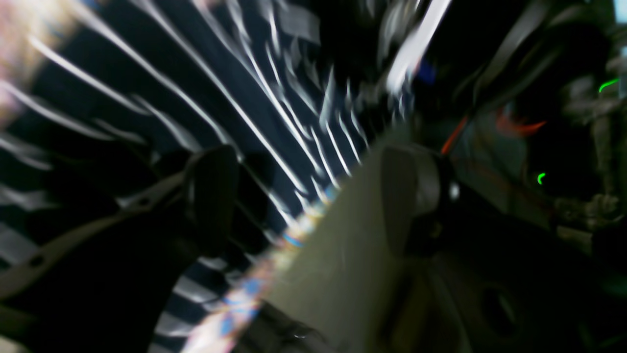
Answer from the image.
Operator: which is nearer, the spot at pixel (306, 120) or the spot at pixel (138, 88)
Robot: The spot at pixel (138, 88).
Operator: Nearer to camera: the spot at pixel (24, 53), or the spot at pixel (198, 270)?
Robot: The spot at pixel (24, 53).
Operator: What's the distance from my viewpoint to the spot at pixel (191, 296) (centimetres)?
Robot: 22.0 cm.
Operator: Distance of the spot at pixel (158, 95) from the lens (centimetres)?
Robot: 17.5 cm.
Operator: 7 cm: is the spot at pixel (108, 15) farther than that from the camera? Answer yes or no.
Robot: Yes.
